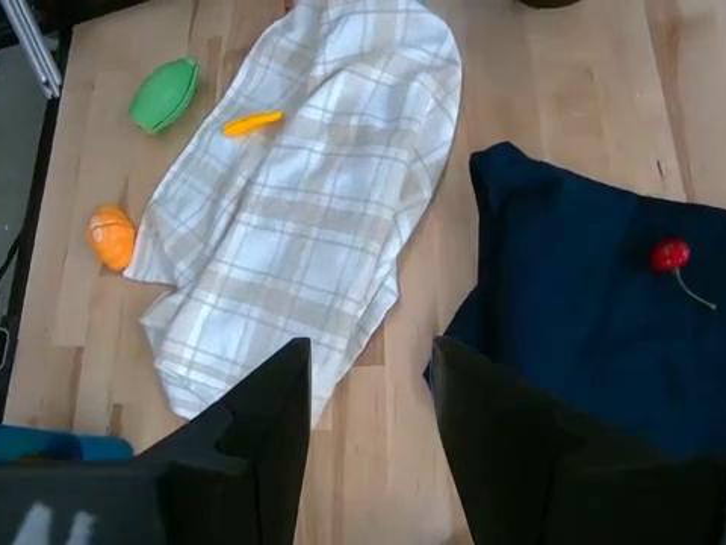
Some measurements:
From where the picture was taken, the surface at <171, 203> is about 48.3 cm away.
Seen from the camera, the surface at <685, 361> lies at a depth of 33.1 cm.
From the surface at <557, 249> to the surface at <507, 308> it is 5.4 cm.
